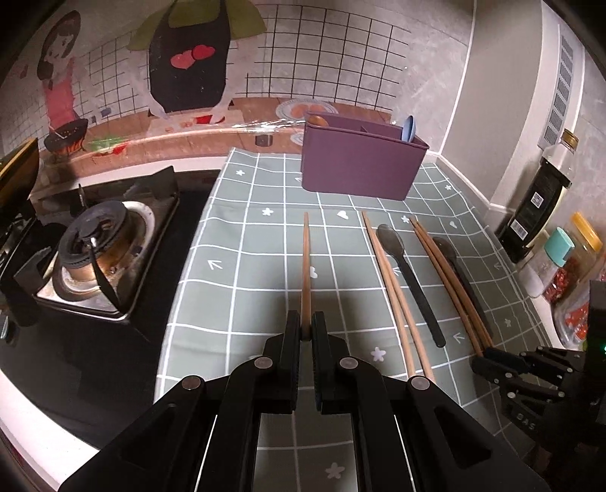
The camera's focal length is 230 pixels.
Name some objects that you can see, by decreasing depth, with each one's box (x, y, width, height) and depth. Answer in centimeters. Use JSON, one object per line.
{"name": "blue spoon", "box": [401, 115, 15, 27], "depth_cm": 31.8}
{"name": "purple utensil holder", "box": [301, 112, 128, 89], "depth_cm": 30.1}
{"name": "black spoon", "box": [433, 237, 60, 99], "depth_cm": 28.9}
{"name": "black spoon", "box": [377, 224, 69, 124], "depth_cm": 28.0}

